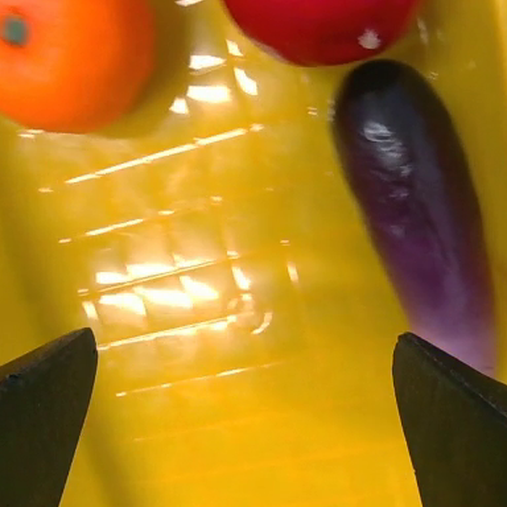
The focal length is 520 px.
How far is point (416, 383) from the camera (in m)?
0.125
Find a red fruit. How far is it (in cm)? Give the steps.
Position in the image: (321, 5)
Opposite edges: (231, 15), (413, 15)
Size in the image = 413 - 231 = 182 px
Physical size: about 5.7 cm
Distance = focal length * physical size / size in the image = 520 * 5.7 / 182 = 16.3 cm
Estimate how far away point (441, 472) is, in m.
0.109
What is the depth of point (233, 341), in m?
0.253
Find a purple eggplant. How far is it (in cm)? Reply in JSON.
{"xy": [420, 217], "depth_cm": 18.4}
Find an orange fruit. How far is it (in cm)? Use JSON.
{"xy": [50, 38], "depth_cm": 17.4}
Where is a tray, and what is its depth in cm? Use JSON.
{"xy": [222, 493], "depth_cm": 27.8}
